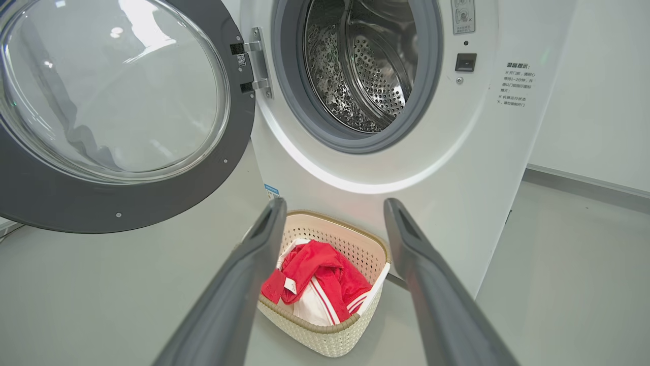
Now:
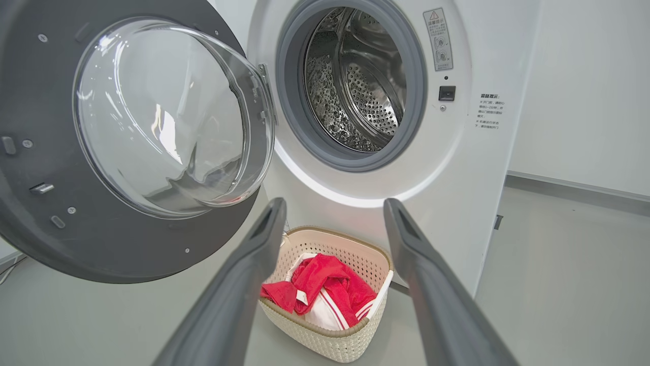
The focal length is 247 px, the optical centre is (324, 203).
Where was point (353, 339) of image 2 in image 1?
[342, 335]
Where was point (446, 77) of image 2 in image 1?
[465, 42]
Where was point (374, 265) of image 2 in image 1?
[370, 255]
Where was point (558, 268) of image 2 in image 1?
[568, 269]
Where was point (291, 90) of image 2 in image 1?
[288, 58]
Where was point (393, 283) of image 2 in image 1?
[389, 276]
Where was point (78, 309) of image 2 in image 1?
[62, 285]
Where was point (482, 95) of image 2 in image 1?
[509, 65]
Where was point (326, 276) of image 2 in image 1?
[318, 264]
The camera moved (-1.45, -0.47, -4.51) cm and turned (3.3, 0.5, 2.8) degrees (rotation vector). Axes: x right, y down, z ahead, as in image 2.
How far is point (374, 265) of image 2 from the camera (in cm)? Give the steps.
Same point in image 1: (370, 255)
Lens distortion: small
Corrected for the turn = (370, 255) rotated by (-3.3, -0.5, -2.8) degrees = (371, 268)
Shift in x = 371 − 374 = -3 px, too small to triangulate
Depth by eye ≈ 55.1 cm
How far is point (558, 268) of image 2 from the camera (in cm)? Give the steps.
Same point in image 1: (568, 269)
Lens distortion: too large to triangulate
Depth by eye ≈ 57.4 cm
